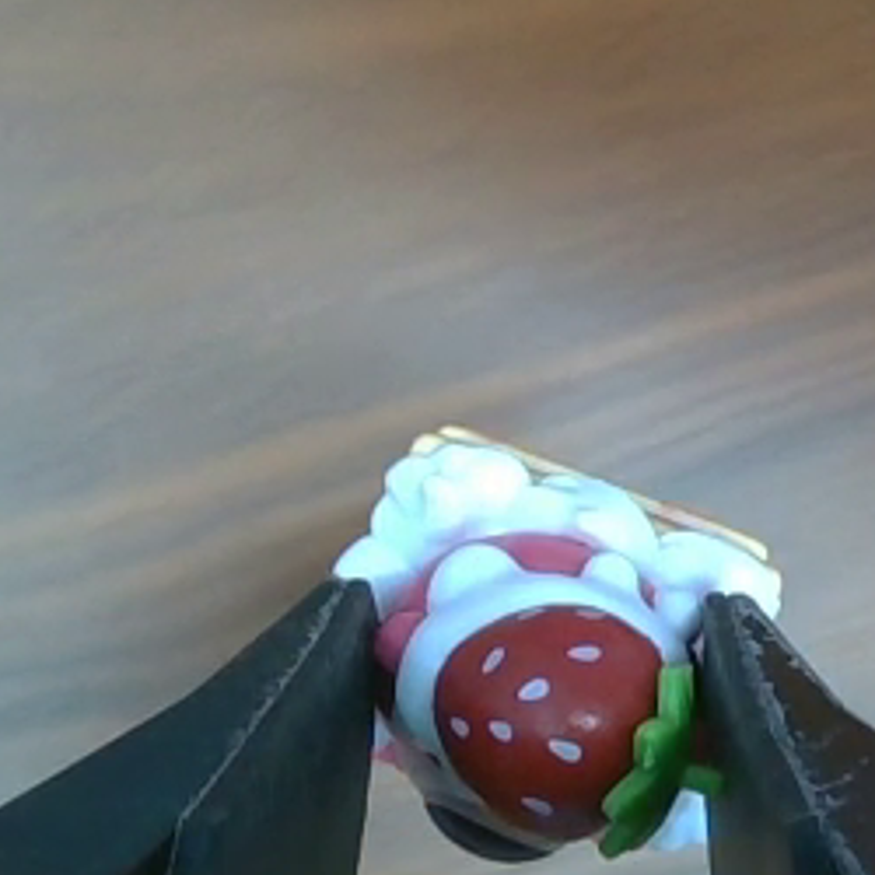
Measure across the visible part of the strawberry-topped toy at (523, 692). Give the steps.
Physical span ≈ 4.2 cm
Edge pixels: (466, 845), (602, 484)
Apparent span = √((602 - 466)² + (845 - 484)²) = 386 px
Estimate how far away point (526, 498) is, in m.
0.154
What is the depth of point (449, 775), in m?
0.127
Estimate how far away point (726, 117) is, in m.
0.275
